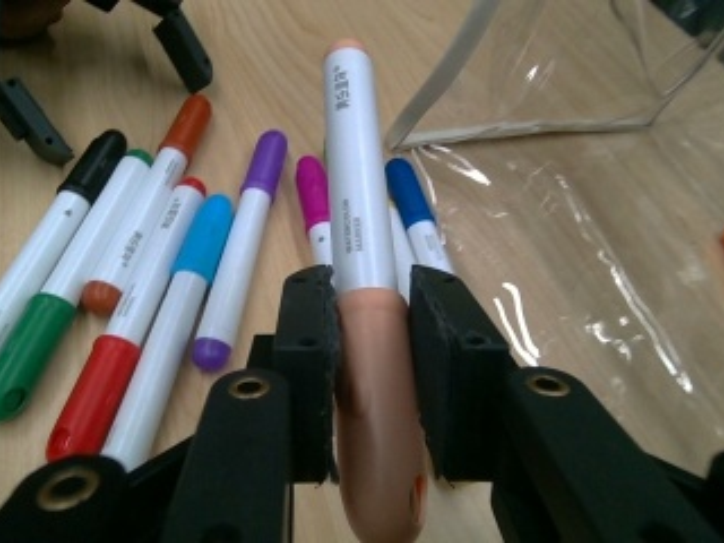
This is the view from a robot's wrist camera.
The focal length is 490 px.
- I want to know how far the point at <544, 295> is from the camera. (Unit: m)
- Roughly 0.251 meters
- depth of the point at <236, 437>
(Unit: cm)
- Roughly 5.9 centimeters
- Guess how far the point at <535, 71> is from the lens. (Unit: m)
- Roughly 0.370 meters
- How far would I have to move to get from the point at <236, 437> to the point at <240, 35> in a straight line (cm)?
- Roughly 32.7 centimeters
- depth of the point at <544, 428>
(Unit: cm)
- Roughly 6.3 centimeters
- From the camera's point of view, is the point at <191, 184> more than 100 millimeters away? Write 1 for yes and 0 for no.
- 1
